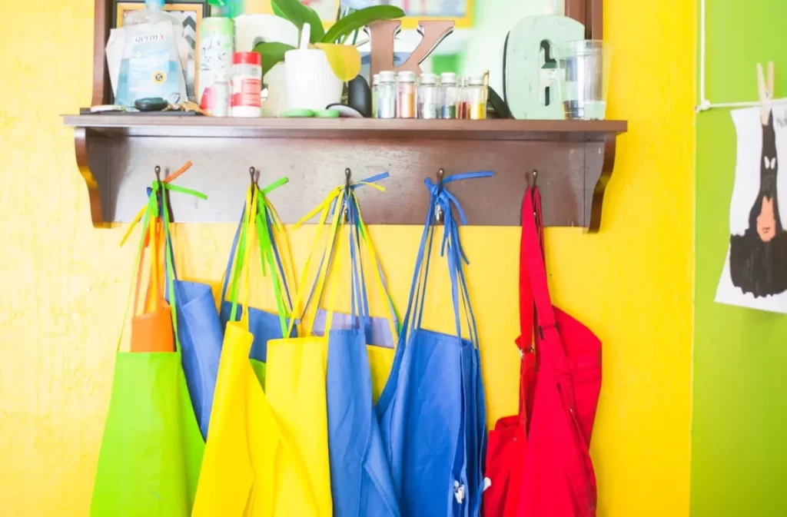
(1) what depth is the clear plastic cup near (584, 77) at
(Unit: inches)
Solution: 52.0
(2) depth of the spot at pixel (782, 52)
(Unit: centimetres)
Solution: 129.2
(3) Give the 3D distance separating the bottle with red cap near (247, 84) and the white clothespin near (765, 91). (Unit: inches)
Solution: 23.5
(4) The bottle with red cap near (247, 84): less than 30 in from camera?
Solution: no
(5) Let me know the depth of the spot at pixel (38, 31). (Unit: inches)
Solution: 54.9
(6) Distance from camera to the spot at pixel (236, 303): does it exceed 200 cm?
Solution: no
